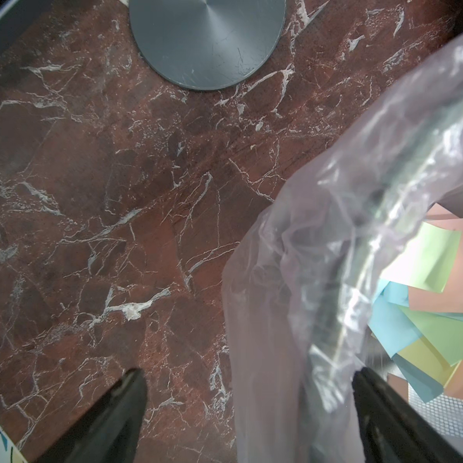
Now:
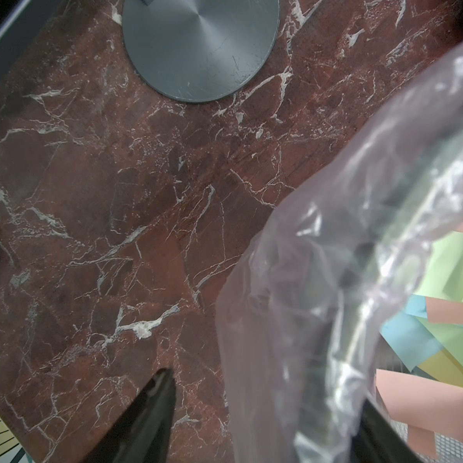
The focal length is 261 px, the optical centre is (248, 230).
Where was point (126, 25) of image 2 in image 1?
[132, 8]
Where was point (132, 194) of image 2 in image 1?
[129, 176]
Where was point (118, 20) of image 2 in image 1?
[125, 1]
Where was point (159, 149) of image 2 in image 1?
[159, 133]
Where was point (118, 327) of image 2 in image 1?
[107, 308]
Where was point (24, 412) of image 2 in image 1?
[3, 389]
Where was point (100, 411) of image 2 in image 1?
[84, 391]
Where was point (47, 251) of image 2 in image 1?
[37, 227]
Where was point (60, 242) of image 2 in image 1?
[51, 219]
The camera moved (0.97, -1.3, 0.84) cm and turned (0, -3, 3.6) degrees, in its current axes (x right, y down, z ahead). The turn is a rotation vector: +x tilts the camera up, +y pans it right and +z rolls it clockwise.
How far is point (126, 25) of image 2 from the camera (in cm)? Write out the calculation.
In image 1: (132, 8)
Lens distortion: small, but non-square pixels can throw off triangulation
Depth ≈ 32.9 cm
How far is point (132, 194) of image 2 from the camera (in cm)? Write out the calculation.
In image 1: (129, 176)
Lens distortion: small
Corrected for the turn = (129, 176) rotated by (0, 3, -3.6) degrees = (142, 184)
Disparity in x = 142 − 132 = 10 px
Pixels from centre = 142 − 248 = -106 px
Depth = (focal length × move right − pixels from centre × move ahead) ÷ disparity = (261 × 0.97 − (-106) × 0.84) ÷ 10 = (253.17 − (-89.04)) ÷ 10 = 342.21 ÷ 10 = 34.2 cm
